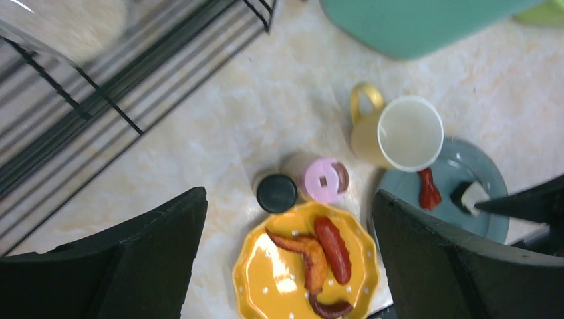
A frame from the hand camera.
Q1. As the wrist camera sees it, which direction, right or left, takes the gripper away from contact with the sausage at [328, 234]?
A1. left

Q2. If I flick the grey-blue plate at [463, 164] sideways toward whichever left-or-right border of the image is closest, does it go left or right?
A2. right

